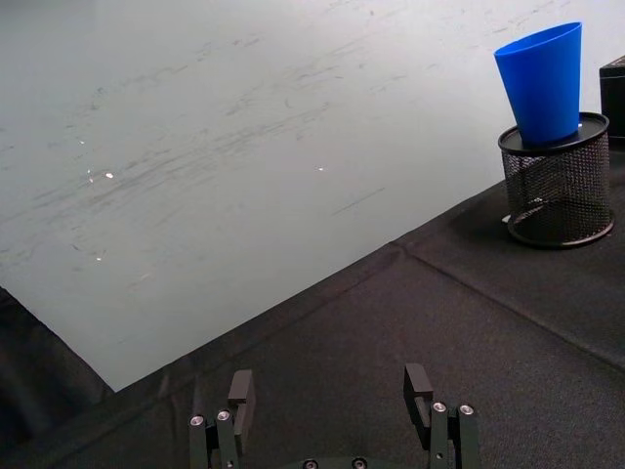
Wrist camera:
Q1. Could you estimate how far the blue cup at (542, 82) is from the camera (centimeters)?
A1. 30.2 centimeters

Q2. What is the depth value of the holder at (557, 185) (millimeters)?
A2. 327 millimeters

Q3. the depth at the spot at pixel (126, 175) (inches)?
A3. 23.9 inches

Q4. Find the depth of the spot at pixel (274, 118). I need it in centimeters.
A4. 64.8 centimeters

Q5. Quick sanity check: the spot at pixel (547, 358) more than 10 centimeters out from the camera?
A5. yes

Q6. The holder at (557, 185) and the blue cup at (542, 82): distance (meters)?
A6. 0.087 meters

